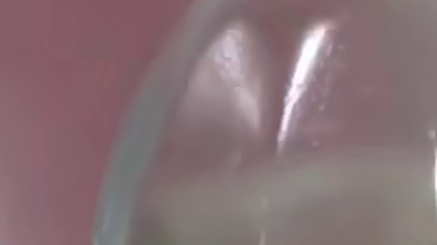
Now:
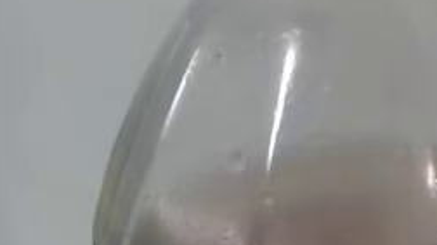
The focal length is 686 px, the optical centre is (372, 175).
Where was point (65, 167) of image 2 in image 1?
out of view
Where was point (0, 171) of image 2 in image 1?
out of view
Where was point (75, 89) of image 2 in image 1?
out of view
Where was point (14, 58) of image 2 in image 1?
out of view
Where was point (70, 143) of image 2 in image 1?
out of view
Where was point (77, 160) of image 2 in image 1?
out of view
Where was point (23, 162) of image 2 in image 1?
out of view
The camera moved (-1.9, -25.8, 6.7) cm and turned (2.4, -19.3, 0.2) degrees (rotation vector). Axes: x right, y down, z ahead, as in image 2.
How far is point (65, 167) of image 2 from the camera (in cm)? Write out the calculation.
Same point in image 1: out of view, so can't triangulate
Depth by eye ≈ 45.8 cm
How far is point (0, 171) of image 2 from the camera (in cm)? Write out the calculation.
Same point in image 1: out of view, so can't triangulate
Depth by eye ≈ 56.6 cm
